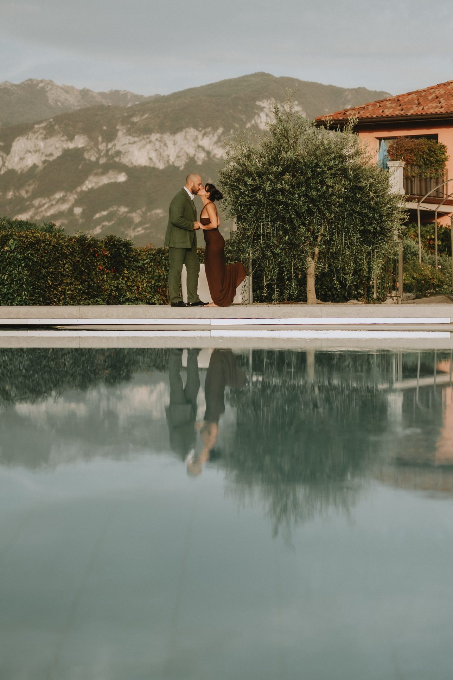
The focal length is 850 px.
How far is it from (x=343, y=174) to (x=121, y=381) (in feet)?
34.1

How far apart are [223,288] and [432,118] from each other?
2255 cm

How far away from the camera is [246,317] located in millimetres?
16553

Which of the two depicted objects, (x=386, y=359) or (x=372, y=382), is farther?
(x=386, y=359)

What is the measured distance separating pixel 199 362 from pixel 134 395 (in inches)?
98.0

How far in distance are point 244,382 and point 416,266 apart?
575 inches

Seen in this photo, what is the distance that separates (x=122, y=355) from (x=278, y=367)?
2.36m

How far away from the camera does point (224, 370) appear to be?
9.21 m

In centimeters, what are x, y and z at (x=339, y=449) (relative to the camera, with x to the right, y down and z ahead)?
(69, 67, 518)

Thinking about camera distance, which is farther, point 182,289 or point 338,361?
point 182,289

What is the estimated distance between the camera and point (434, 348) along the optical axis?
451 inches

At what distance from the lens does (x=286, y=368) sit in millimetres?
9359

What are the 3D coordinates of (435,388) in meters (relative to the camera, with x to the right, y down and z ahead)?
(1.94, 0.45, 7.87)

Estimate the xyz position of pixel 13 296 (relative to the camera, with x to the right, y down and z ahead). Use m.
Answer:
(-4.82, -0.99, 19.17)

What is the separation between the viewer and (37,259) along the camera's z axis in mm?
18902

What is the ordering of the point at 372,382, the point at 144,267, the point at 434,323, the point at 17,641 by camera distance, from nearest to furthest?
the point at 17,641 < the point at 372,382 < the point at 434,323 < the point at 144,267

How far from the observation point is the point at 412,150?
3519cm

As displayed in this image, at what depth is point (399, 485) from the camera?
4.30 m

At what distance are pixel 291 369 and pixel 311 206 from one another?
8.79 m

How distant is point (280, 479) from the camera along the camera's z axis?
441 cm

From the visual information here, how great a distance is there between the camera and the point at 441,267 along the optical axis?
73.7 feet

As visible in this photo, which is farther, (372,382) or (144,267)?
(144,267)

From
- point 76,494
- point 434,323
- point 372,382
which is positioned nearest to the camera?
point 76,494
